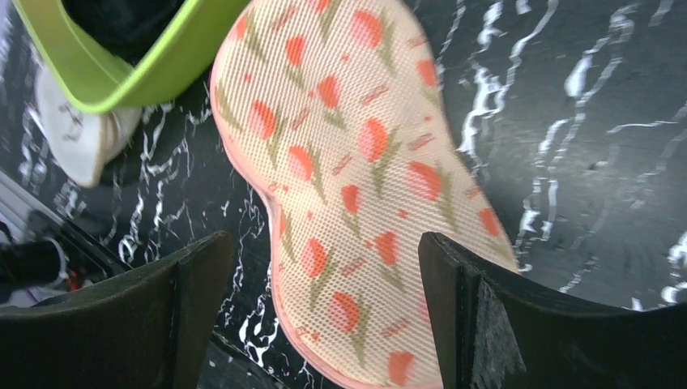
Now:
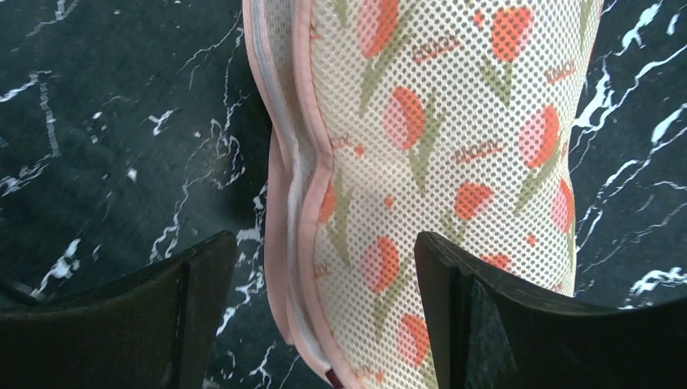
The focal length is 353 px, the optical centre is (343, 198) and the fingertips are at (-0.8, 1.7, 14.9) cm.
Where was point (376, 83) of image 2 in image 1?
[276, 149]
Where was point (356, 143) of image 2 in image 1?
[281, 185]
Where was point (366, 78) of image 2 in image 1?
[269, 149]
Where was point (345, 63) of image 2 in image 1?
[253, 146]
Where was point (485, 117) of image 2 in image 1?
[337, 142]
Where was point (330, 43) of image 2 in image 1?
[239, 141]
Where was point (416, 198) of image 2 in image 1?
[323, 208]
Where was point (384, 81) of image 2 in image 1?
[281, 147]
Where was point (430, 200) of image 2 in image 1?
[331, 206]
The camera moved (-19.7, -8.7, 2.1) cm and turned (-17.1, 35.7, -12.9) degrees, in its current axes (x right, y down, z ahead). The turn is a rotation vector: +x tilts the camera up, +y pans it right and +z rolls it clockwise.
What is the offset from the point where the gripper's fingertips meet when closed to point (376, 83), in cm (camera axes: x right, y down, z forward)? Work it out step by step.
Match in image 1: (276, 149)
Lens distortion: small
With the camera's turn undone = (276, 149) rotated by (17.1, -35.7, 12.9) degrees = (-20, -78)
Parallax in x = -20 − 376 = -396 px
Pixels from centre = -20 − 343 = -363 px
Depth = (focal length × move right − pixels from centre × move ahead) ÷ parallax = (353 × (-19.7) − (-363) × 2.1) ÷ (-396) = (-6954.1 − (-762.3)) ÷ (-396) = -6191.8 ÷ (-396) = 15.6 cm
Right of the camera = (x − centre x) × depth ÷ focal length = (376 − 343) × 15.6 ÷ 353 = 1.5 cm
Down from the camera = (y − centre y) × depth ÷ focal length = (83 − 198) × 15.6 ÷ 353 = -5.1 cm
From the fingertips = (right, down, depth) − fingertips = (1.5, -5.1, 15.6) − (-0.8, 1.7, 14.9) = (2.3, -6.8, 0.7) cm
Would closing now pinch that exact spot? no
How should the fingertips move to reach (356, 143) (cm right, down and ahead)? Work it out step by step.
Match in image 1: (281, 185)
Lens distortion: small
With the camera's turn undone = (281, 185) rotated by (17.1, -35.7, 12.9) degrees = (-14, -14)
Parallax in x = -14 − 356 = -370 px
Pixels from centre = -14 − 343 = -357 px
Depth = (focal length × move right − pixels from centre × move ahead) ÷ parallax = (353 × (-19.7) − (-357) × 2.1) ÷ (-370) = (-6954.1 − (-749.7)) ÷ (-370) = -6204.4 ÷ (-370) = 16.8 cm
Right of the camera = (x − centre x) × depth ÷ focal length = (356 − 343) × 16.8 ÷ 353 = 0.6 cm
Down from the camera = (y − centre y) × depth ÷ focal length = (143 − 198) × 16.8 ÷ 353 = -2.6 cm
From the fingertips = (right, down, depth) − fingertips = (0.6, -2.6, 16.8) − (-0.8, 1.7, 14.9) = (1.4, -4.3, 1.9) cm
Would closing now pinch that exact spot? no
